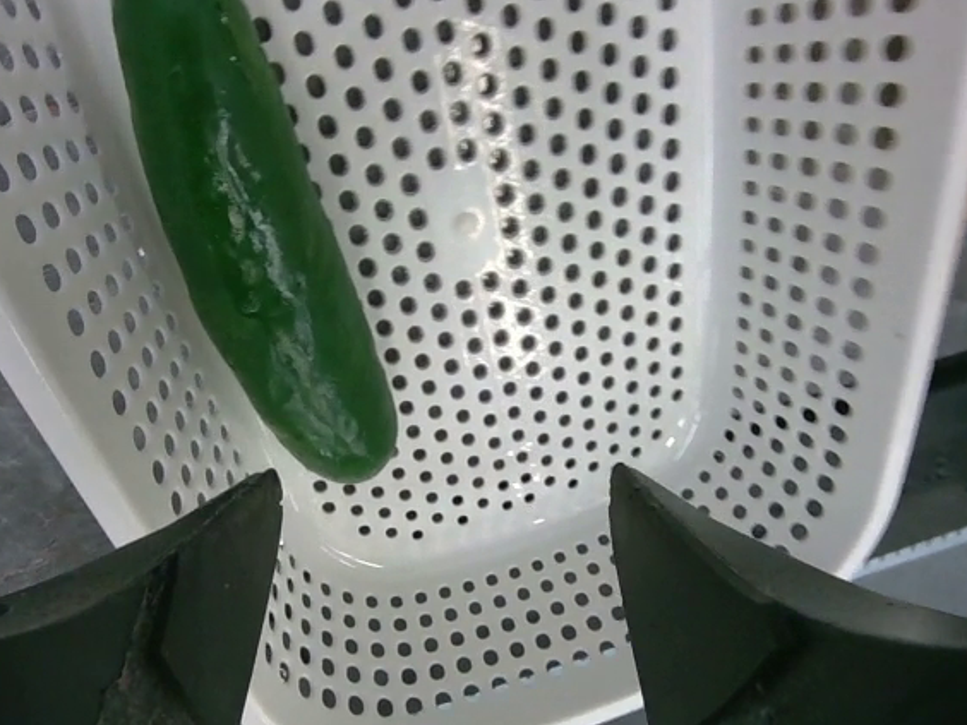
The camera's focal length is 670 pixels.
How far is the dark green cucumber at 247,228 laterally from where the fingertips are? Left by 0.052 metres.
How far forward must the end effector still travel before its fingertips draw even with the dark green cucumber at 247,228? 0.068 metres.
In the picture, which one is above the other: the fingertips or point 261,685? The fingertips.
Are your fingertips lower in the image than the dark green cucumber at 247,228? Yes.
